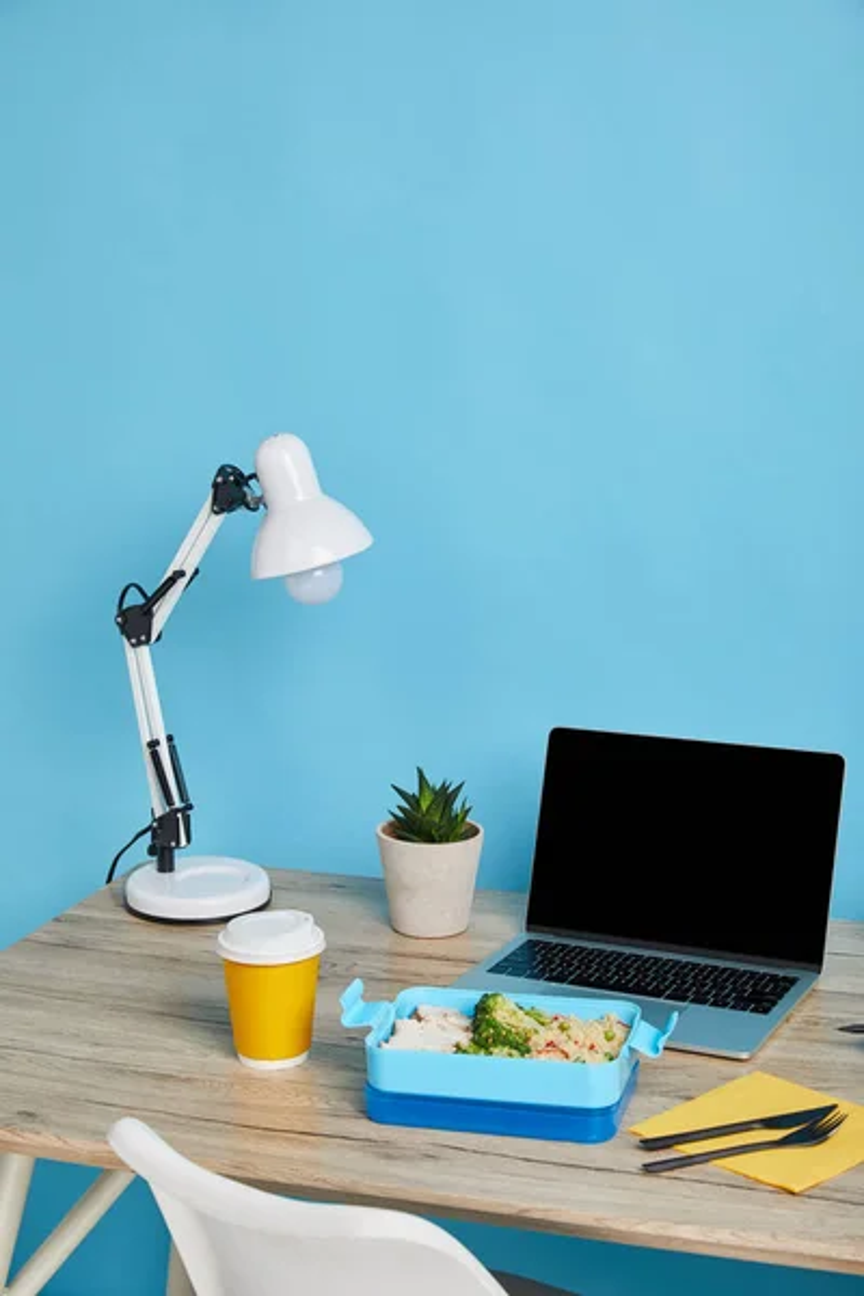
Query: Could you tell me the width of the laptop?
[a] 0.31 m
[b] 0.16 m
[c] 0.09 m
Result: [a] 0.31 m
Query: Work out how long the laptop keyboard is.
[a] 0.43 m
[b] 0.27 m
Result: [b] 0.27 m
Query: Before I do anything, I need to know how wide the white desk lamp is.
[a] 0.12 m
[b] 0.21 m
Result: [b] 0.21 m
Query: What would a ruler say the blue lunch box @ (497, 1081) is, lengthwise?
[a] 0.10 m
[b] 0.14 m
[c] 0.06 m
[d] 0.21 m
Result: [d] 0.21 m
Query: Estimate the true distance between the laptop keyboard @ (646, 975) and the food in lunch box @ (510, 1033).
[a] 0.32 m
[b] 0.15 m
[c] 0.03 m
[d] 0.07 m
Result: [a] 0.32 m
Query: Range to the laptop keyboard?
[a] 0.53 m
[b] 4.90 m
[c] 1.12 m
[d] 2.34 m
Result: [d] 2.34 m
Query: How long is the black fork from one end to the other?
[a] 1.08 m
[b] 0.31 m
[c] 0.58 m
[d] 0.16 m
Result: [d] 0.16 m
Query: How long is the white desk lamp, as best you can tell?
[a] 0.49 m
[b] 0.34 m
Result: [a] 0.49 m
